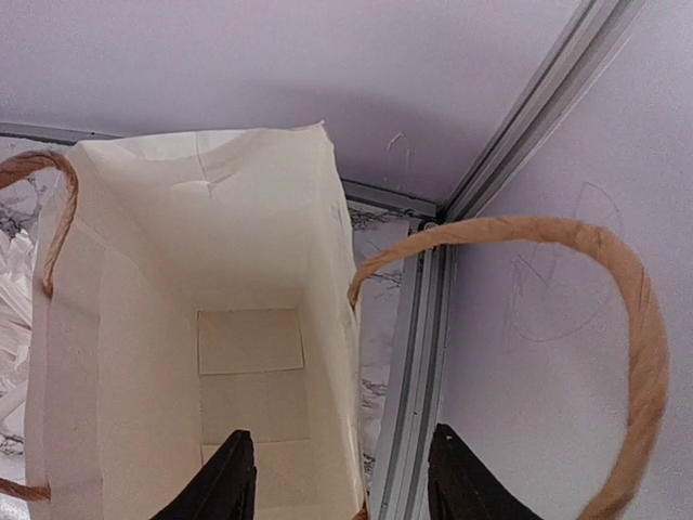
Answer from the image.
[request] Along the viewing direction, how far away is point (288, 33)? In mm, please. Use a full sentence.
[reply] The estimated depth of point (288, 33) from the camera is 297mm.
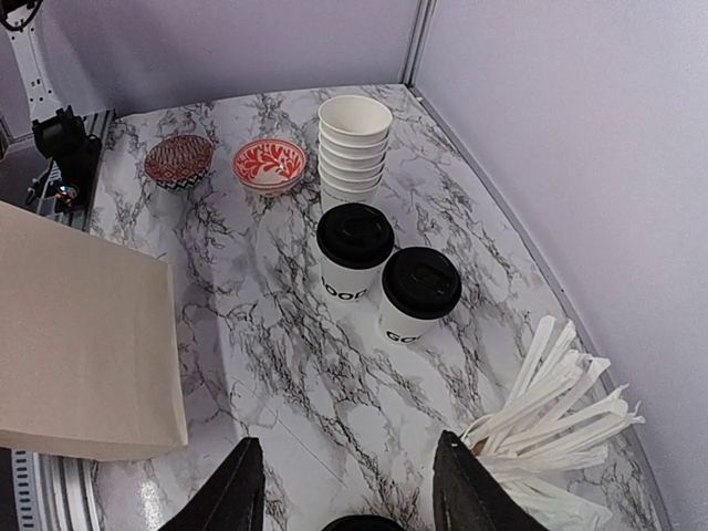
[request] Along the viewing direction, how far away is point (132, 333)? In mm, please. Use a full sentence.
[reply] The estimated depth of point (132, 333) from the camera is 318mm.
